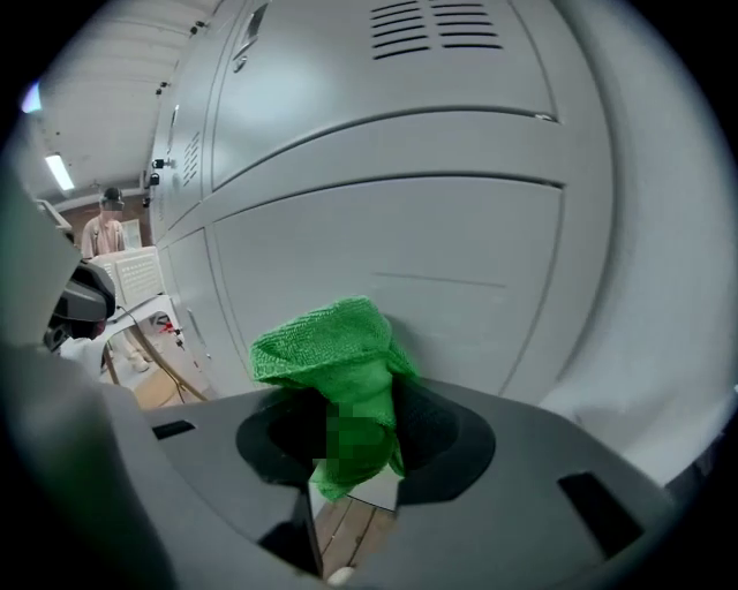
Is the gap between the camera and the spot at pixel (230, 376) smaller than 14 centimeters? no
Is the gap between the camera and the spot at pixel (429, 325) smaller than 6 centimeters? no
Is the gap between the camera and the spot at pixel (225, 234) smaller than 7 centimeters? no
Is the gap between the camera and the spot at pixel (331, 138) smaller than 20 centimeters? yes
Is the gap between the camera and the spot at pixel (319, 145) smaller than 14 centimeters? yes
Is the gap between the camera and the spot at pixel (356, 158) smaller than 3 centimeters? no
